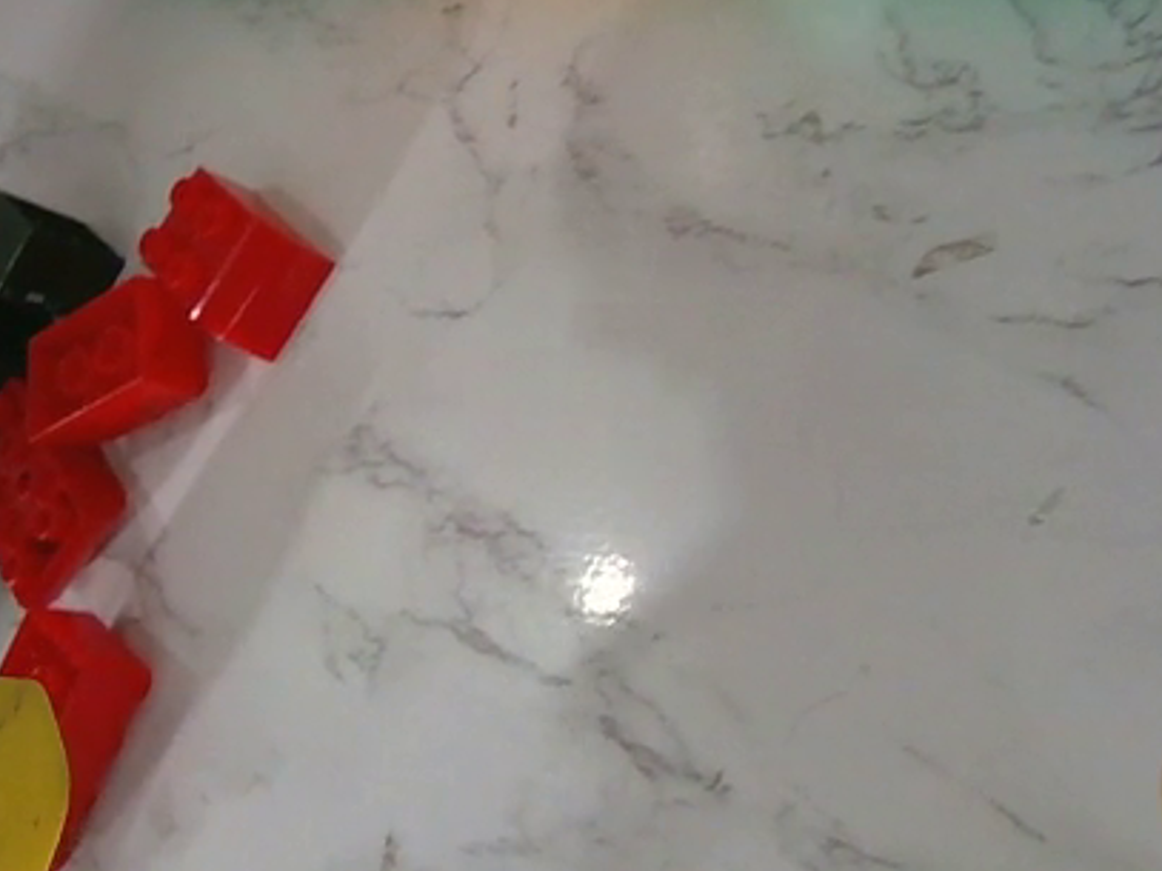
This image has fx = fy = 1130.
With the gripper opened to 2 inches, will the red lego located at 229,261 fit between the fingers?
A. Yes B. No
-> A
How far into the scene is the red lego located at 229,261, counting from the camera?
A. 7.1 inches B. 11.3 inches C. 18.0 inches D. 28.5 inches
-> B
